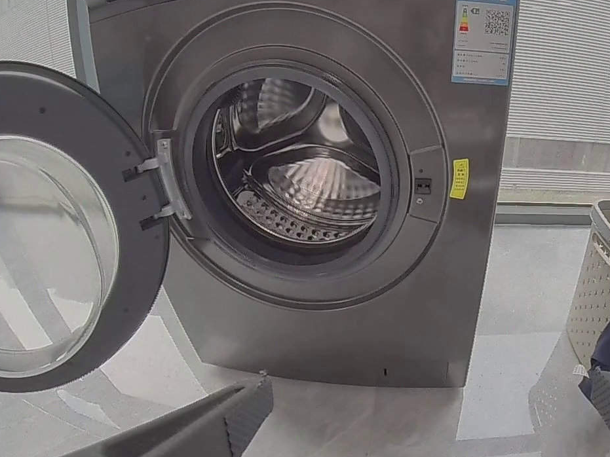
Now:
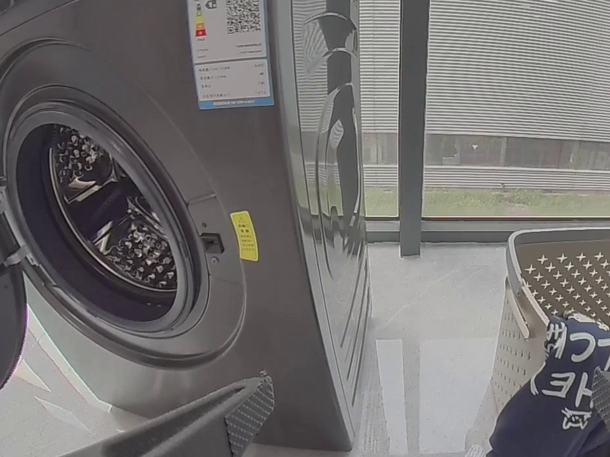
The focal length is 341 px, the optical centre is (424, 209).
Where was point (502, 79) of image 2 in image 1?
[557, 81]
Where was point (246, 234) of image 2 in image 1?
[461, 177]
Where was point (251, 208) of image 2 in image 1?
[471, 157]
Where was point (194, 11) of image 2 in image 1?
[461, 13]
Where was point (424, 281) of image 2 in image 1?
[494, 255]
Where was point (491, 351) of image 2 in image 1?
[559, 310]
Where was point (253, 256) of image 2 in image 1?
[461, 195]
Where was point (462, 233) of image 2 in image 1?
[517, 215]
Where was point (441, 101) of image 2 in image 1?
hidden
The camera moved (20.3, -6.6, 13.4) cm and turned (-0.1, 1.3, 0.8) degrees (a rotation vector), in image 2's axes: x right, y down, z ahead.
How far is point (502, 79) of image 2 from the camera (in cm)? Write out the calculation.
Same point in image 1: (557, 81)
Lens distortion: too large to triangulate
Depth ≈ 101.2 cm
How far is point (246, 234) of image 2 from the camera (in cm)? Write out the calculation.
Same point in image 1: (461, 177)
Lens distortion: too large to triangulate
Depth ≈ 29.9 cm
